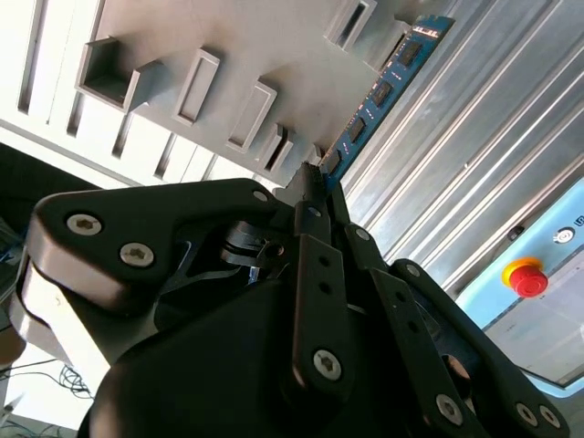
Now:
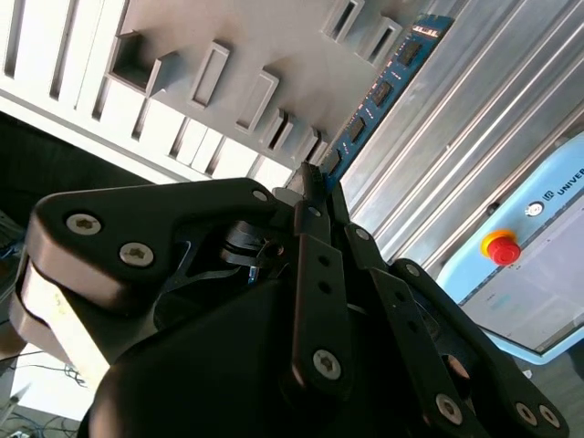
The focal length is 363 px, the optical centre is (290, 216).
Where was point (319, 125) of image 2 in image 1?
[322, 141]
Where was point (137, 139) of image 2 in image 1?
[118, 156]
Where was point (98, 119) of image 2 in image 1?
[74, 134]
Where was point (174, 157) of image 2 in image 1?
[160, 176]
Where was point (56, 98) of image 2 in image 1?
[25, 111]
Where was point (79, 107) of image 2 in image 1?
[52, 121]
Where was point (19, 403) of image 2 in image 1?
[13, 412]
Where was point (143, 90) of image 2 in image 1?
[120, 105]
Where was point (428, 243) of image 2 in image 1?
[442, 268]
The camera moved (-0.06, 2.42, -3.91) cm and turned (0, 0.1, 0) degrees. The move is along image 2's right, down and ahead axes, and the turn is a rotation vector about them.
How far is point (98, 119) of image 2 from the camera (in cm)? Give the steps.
Match in image 1: (74, 134)
Lens distortion: small
Corrected for the turn = (74, 134) rotated by (0, -0.1, 0) degrees = (73, 134)
Disparity in x = 73 - 98 = -25 px
Pixels from centre = 73 - 290 = -217 px
Depth = (focal length * move right - pixels from centre * move ahead) / disparity = (363 * (-0.06) - (-217) * (-3.91)) / (-25) = (-21.78 - 848.47) / (-25) = -870.25 / (-25) = 34.8 cm
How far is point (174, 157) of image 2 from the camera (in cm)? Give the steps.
Match in image 1: (160, 176)
Lens distortion: small
Corrected for the turn = (160, 176) rotated by (0, -0.1, 0) degrees = (159, 176)
Disparity in y = 176 - 157 = 19 px
Pixels from centre = 176 - 216 = -40 px
Depth = (focal length * move down - pixels from centre * move ahead) / disparity = (363 * 2.42 - (-40) * (-3.91)) / 19 = (878.46 - 156.4) / 19 = 722.06 / 19 = 38.0 cm
